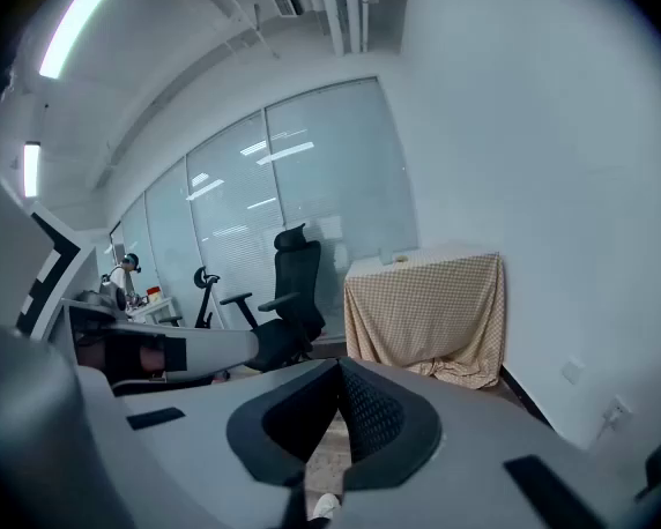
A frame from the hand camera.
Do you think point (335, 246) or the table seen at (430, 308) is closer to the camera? table seen at (430, 308)
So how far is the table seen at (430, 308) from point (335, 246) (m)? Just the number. 0.89
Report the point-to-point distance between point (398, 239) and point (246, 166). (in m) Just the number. 1.51
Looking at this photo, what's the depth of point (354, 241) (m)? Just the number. 1.42
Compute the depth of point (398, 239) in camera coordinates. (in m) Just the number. 1.35
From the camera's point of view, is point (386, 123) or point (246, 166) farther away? point (246, 166)
